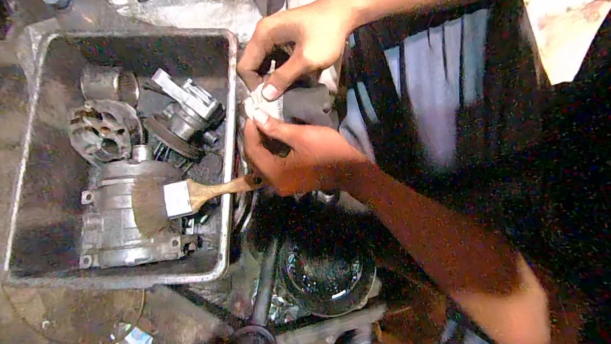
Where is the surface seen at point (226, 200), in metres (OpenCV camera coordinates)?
(-0.112, 0.040, 0.408)

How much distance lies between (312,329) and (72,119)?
1.842 feet

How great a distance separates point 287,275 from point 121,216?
14.85 inches

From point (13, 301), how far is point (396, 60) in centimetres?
89.7

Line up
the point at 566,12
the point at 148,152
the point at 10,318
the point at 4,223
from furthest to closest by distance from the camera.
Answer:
the point at 566,12 > the point at 4,223 > the point at 10,318 > the point at 148,152

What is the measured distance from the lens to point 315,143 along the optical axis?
0.301 m

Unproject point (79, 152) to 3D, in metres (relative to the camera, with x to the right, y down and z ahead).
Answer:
(-0.376, -0.032, 0.479)

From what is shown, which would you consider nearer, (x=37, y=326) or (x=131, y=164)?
(x=131, y=164)

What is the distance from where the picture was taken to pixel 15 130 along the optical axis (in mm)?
727

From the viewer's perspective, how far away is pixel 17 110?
741 millimetres

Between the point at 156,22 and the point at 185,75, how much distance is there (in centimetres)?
26.0

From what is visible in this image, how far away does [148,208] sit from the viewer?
1.318 ft

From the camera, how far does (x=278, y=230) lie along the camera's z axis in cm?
68.8

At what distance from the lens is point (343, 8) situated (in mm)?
292

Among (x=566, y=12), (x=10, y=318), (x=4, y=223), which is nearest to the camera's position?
(x=10, y=318)

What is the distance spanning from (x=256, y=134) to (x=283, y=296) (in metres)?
0.457

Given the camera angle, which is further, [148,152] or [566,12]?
[566,12]

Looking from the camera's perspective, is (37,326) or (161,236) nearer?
(161,236)

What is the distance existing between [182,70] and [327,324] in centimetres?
56.4

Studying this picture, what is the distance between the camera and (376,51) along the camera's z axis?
15.88 inches

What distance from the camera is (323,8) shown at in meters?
0.290

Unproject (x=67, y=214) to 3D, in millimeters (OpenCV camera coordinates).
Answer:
(-370, 67, 449)

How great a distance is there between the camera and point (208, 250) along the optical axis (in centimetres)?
50.5
